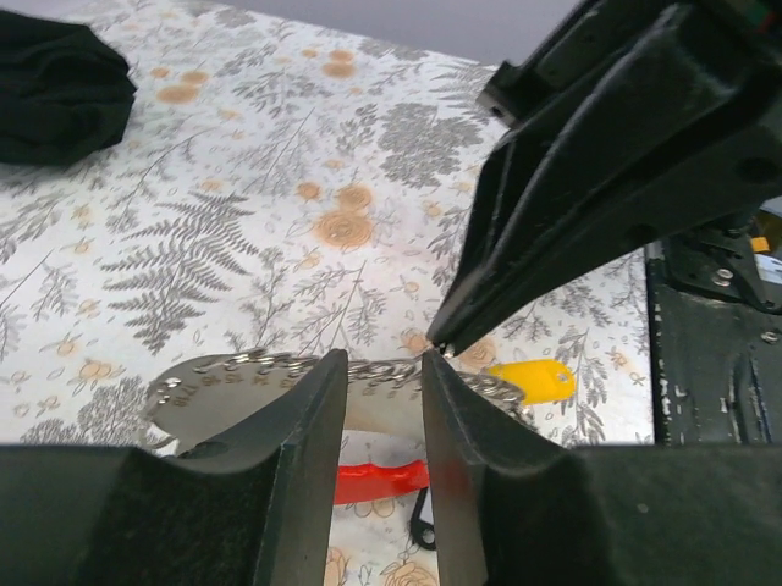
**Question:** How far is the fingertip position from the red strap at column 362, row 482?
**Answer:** 9.4 cm

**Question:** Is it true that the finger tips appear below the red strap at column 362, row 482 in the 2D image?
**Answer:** no

